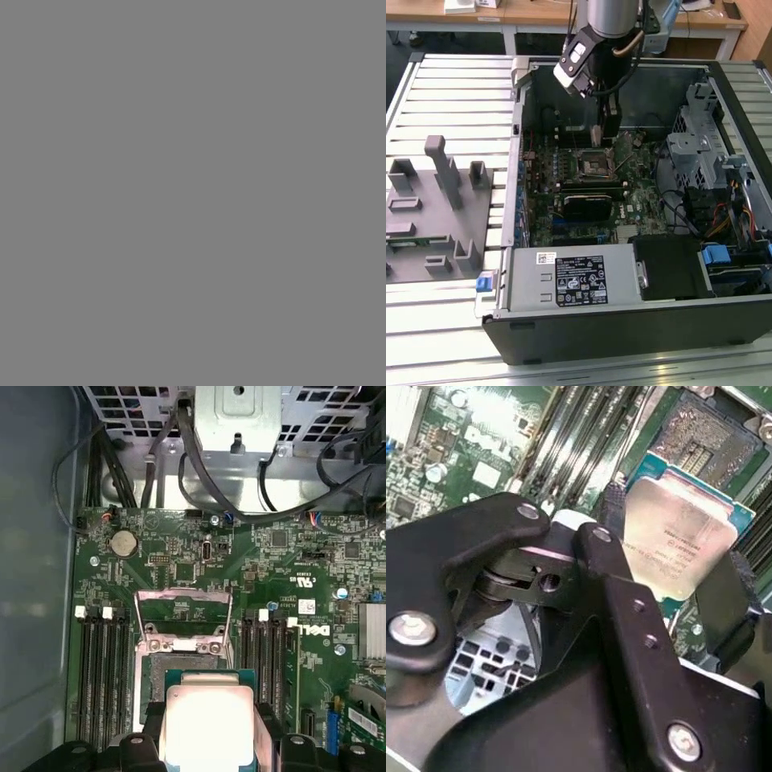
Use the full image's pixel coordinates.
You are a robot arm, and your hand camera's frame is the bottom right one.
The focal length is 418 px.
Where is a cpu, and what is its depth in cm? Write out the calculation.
Position in the image: (678, 536)
Edge pixels: (627, 494), (712, 567)
Apparent span = √((712 − 627)² + (567 − 494)²) = 112 px
True span ≈ 4.2 cm
Distance from the camera = focal length × true span / apparent span = 418 × 4.2 / 112 = 15.7 cm
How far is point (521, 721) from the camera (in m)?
0.060
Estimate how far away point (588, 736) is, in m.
0.063
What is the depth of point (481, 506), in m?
0.097
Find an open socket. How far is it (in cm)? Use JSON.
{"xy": [706, 433], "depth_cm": 21.8}
